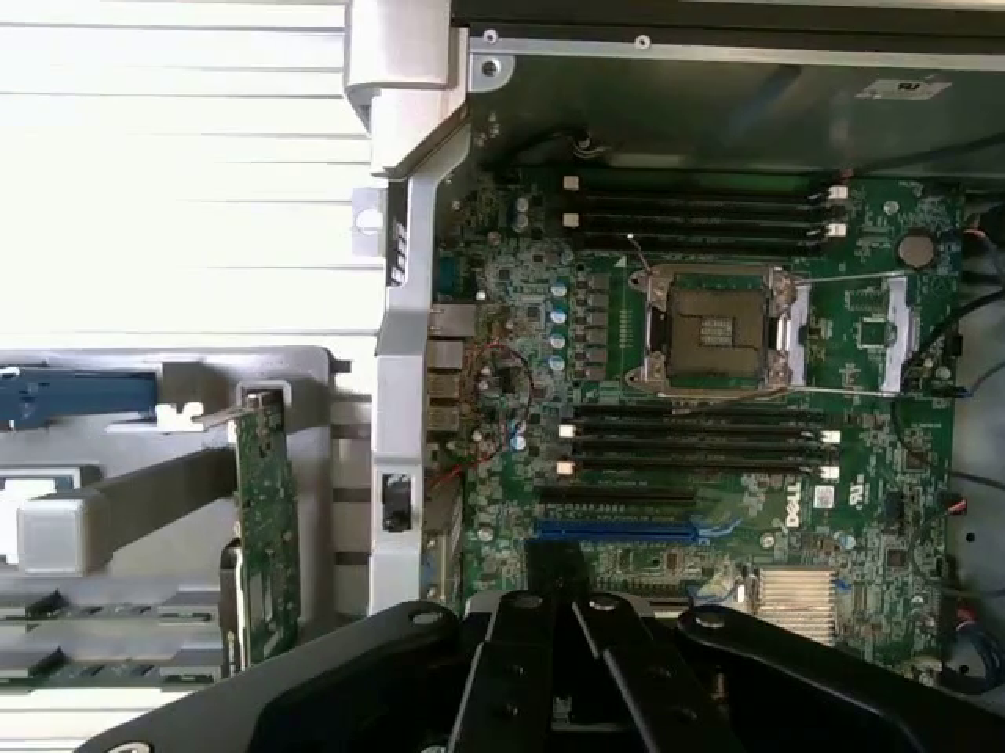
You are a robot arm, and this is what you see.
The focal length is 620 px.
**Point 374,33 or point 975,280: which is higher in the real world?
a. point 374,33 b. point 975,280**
a. point 374,33

